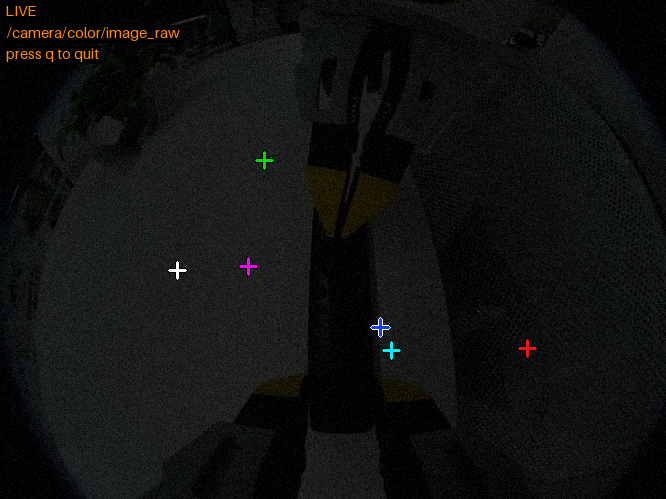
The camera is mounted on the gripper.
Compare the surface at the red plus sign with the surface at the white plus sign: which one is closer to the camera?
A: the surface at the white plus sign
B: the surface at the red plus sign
B
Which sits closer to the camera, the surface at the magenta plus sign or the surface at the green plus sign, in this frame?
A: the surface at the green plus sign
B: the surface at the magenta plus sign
B
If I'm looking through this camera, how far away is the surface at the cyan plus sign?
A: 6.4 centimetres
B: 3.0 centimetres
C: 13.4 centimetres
C
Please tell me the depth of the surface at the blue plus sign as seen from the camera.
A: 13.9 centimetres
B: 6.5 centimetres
A
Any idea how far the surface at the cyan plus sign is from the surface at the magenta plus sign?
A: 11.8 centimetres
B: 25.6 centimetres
A
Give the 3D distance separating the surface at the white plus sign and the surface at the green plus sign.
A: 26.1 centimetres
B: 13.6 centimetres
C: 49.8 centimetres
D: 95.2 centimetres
B
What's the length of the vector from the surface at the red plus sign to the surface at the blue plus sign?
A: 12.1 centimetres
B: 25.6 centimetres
A
